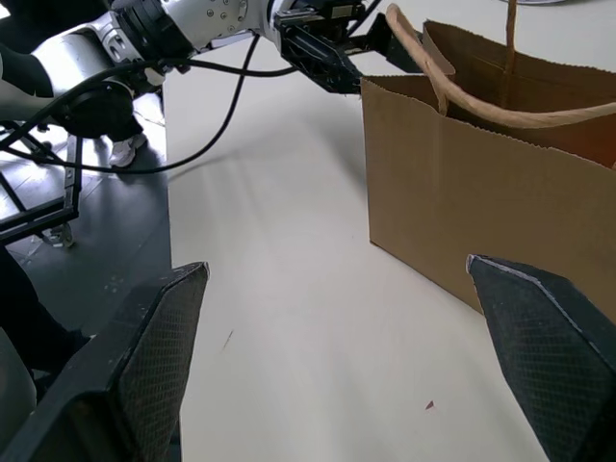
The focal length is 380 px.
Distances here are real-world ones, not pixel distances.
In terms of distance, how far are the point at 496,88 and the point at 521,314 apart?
0.204m

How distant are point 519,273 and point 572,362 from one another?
0.069 ft

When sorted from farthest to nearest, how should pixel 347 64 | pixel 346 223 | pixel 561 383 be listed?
pixel 346 223 → pixel 347 64 → pixel 561 383

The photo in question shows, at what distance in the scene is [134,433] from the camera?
0.061m

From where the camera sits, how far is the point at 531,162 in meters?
0.164

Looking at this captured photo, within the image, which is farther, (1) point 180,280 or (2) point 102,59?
(2) point 102,59

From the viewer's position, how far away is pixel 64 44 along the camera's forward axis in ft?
1.040

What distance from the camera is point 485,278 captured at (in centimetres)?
9.3

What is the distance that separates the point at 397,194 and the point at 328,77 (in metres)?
0.095

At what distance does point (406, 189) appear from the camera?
245 mm

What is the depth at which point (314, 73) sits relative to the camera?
0.900 feet

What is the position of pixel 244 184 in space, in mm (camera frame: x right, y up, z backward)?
(-62, 49, -406)

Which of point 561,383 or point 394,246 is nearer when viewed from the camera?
point 561,383

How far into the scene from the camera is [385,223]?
0.950 feet

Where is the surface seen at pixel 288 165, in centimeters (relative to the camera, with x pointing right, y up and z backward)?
(-1.6, 7.1, -41.2)

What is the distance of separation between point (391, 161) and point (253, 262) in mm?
157

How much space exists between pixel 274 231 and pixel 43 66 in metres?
0.241

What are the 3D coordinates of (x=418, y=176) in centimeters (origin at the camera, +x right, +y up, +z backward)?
(7.0, 3.3, -23.0)

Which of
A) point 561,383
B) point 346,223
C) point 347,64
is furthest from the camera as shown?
point 346,223

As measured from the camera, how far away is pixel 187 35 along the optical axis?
320 mm

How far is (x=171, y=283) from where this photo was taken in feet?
0.255

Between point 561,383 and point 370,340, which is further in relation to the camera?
point 370,340

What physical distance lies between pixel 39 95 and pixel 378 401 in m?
0.354
